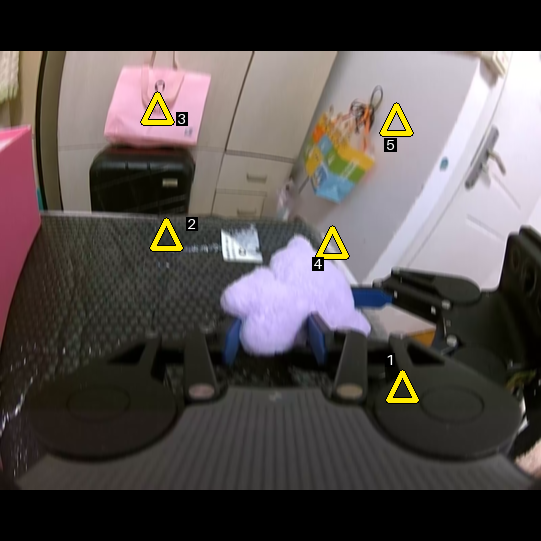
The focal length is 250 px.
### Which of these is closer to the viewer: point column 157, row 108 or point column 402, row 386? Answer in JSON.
{"result": "point column 402, row 386"}

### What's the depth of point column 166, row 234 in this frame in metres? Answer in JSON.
{"result_m": 0.24}

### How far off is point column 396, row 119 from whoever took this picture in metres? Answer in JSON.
{"result_m": 0.60}

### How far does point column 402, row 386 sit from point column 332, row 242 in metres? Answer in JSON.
{"result_m": 0.87}

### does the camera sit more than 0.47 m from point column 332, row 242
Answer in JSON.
{"result": true}

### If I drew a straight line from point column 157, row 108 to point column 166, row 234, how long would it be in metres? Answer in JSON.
{"result_m": 0.64}

